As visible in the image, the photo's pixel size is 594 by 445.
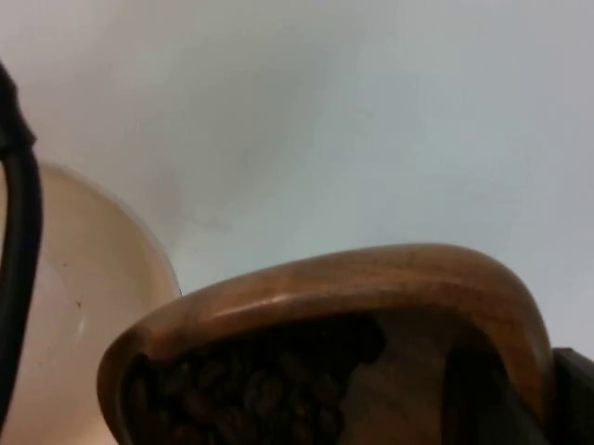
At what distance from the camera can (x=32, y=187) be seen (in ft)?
0.312

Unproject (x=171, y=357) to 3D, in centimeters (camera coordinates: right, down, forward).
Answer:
(-2.3, 2.2, 10.4)

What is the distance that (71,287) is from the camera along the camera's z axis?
12.07 inches

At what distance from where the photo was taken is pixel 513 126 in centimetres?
42.2

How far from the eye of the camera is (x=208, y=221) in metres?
0.334

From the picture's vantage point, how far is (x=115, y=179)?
31.3 cm

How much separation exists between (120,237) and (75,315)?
48 millimetres

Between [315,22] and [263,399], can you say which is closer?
[263,399]

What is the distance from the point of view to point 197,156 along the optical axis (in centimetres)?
33.0

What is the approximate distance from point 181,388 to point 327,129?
0.274 meters

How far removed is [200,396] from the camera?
0.112 metres

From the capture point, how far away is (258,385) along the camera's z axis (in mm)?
113

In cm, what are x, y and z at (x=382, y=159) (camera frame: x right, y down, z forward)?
(5.8, -5.3, 37.9)

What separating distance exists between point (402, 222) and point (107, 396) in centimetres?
29.9

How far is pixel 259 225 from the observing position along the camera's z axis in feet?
1.139

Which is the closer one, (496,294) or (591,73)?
(496,294)

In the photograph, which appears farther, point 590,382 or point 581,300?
point 581,300

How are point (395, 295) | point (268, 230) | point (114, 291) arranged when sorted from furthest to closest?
point (268, 230) > point (114, 291) > point (395, 295)

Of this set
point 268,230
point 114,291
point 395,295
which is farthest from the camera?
point 268,230

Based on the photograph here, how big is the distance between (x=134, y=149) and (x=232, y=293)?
23.6 cm

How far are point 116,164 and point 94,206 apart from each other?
0.085 feet

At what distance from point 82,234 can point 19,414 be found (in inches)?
3.92

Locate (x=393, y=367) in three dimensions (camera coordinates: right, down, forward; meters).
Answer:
(0.020, 0.026, 0.115)
